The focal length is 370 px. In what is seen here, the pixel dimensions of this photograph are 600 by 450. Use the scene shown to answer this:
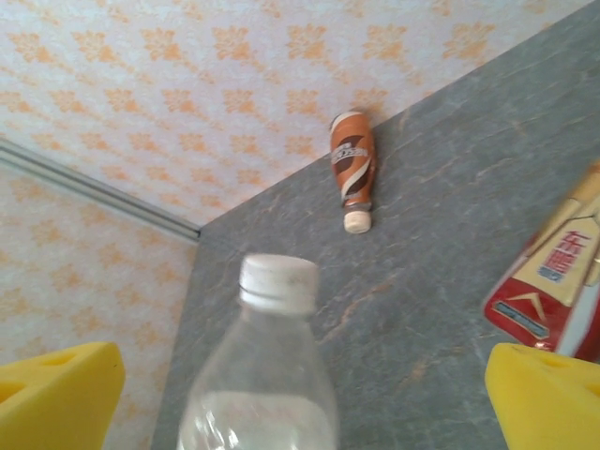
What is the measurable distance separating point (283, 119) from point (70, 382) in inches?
20.65

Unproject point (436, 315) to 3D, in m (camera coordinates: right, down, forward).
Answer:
(0.129, 0.091, 0.356)

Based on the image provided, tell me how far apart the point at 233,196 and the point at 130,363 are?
0.399 meters

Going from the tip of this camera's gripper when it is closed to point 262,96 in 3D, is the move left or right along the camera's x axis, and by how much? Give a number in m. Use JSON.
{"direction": "left", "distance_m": 0.060}

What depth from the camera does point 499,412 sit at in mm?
90

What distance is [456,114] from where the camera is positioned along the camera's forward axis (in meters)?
0.439

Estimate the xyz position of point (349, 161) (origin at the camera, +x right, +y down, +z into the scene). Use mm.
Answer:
(58, -77, 471)

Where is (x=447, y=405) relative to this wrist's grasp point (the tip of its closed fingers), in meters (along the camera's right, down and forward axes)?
(0.125, 0.124, 0.222)

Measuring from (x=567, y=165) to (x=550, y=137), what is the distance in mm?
37

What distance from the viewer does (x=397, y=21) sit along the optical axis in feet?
1.346

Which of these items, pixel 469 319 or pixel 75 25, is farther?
pixel 75 25

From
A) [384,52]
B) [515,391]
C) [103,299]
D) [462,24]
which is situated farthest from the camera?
[103,299]

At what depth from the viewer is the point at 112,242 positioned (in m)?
0.784

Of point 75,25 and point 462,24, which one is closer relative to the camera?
point 462,24

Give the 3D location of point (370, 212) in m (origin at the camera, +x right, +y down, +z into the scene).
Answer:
(0.087, -0.012, 0.477)

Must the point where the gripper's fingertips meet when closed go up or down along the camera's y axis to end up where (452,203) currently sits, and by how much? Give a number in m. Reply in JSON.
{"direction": "up", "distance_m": 0.055}

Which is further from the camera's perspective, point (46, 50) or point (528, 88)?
point (46, 50)

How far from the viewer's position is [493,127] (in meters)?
0.393

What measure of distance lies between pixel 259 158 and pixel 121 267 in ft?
1.310

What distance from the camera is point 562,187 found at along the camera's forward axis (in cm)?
31.7

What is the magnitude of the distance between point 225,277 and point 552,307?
0.552 meters

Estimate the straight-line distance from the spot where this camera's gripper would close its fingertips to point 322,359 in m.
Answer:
0.370

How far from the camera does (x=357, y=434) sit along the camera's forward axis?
1.203 feet

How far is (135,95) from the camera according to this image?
55.1 centimetres

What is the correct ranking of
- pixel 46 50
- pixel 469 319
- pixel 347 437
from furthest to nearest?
pixel 46 50 > pixel 347 437 > pixel 469 319

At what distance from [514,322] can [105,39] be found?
55.2 cm

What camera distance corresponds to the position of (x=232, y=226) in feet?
2.474
